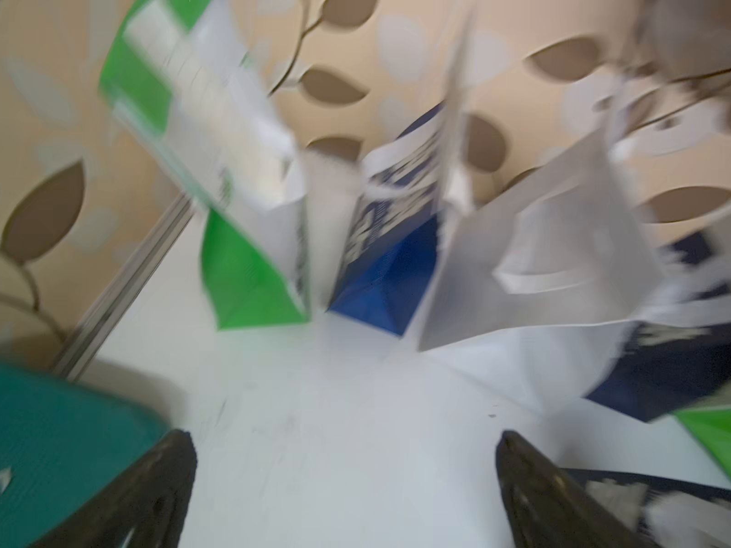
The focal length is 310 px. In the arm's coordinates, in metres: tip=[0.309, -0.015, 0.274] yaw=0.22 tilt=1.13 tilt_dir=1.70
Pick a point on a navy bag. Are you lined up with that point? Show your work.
Navy bag: at (675, 364)
Where the gripper would land, going straight down: (296, 499)
Offset right in the image ≈ 0.340 m
Offset up in the image ≈ 0.094 m
Image right, in the arm's axes = (cos(yaw), sin(yaw)) = (cos(0.22), sin(0.22)) = (0.976, 0.218)
Image up, in the arm's axes = (-sin(yaw), cos(yaw)) = (-0.218, 0.976)
Move = offset right * image right + offset up * image up = 0.340 * (0.976, 0.218) + 0.094 * (-0.218, 0.976) = (0.311, 0.166) m
Target = tip + move = (0.309, -0.015) + (0.311, 0.166) = (0.620, 0.151) m
Length of the move = sqrt(0.311^2 + 0.166^2) = 0.353 m
Lined up (within 0.02 m)? 0.353 >= 0.02, so no
